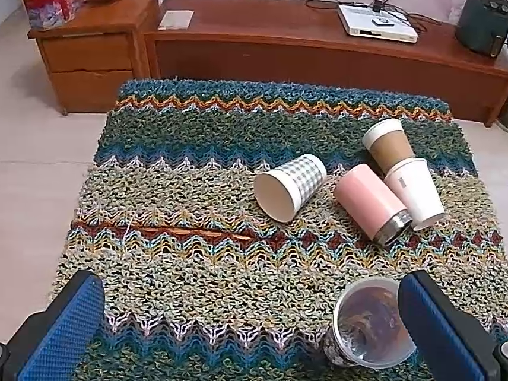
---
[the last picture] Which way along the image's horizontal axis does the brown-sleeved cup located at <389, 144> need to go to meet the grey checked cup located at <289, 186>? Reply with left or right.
left
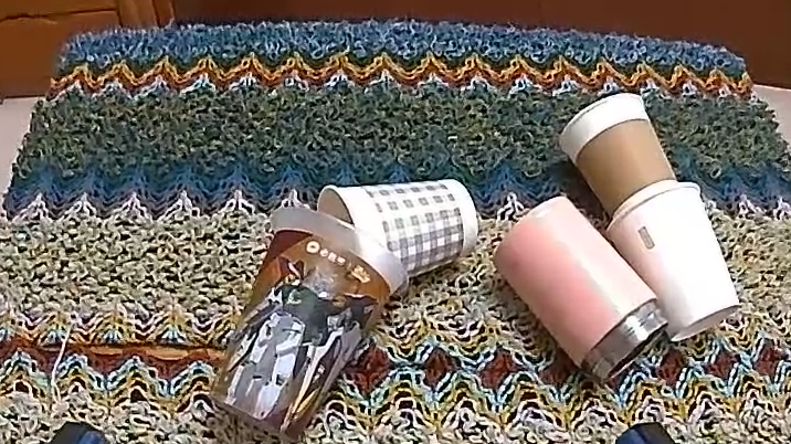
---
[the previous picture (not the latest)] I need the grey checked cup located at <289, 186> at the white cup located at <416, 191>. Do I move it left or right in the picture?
right
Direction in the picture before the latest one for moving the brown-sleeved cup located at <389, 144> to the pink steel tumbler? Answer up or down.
down
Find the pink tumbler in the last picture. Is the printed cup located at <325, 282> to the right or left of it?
left
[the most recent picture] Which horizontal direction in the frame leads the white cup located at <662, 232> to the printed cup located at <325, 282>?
left
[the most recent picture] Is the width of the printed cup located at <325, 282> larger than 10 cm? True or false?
false
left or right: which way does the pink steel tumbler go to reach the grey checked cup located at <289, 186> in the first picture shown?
left
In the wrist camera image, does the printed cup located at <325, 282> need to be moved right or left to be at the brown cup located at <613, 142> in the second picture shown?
right
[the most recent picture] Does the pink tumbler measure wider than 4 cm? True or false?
true
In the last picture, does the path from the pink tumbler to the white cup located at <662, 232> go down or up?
up
